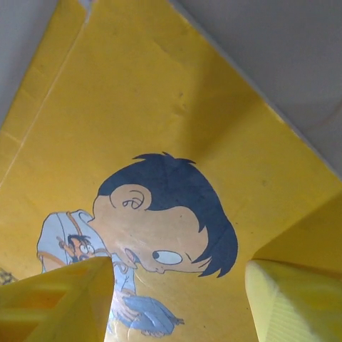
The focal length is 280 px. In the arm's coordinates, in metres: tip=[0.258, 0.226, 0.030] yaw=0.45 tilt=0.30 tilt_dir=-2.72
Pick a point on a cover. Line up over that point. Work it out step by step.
Cover: pixel (166, 142)
Spot straight below the gripper: (188, 258)
Gap right in the image ≈ -0.009 m
Gap up in the image ≈ 0.042 m
Image right, in the arm's axes = (cos(yaw), sin(yaw)) = (cos(0.45), sin(0.45)) = (0.900, 0.435)
Image up, in the arm's axes = (-sin(yaw), cos(yaw)) = (-0.435, 0.900)
Move = gap right · image right + gap up · image up = -0.009 · (0.900, 0.435) + 0.042 · (-0.435, 0.900) = (-0.026, 0.034) m
New position = tip + move = (0.258, 0.226) + (-0.026, 0.034) = (0.232, 0.260) m
Length of the move = √((-0.026)² + 0.034²) = 0.043 m
Lined up before the move (within 0.02 m)? 0.043 ≥ 0.02, so no
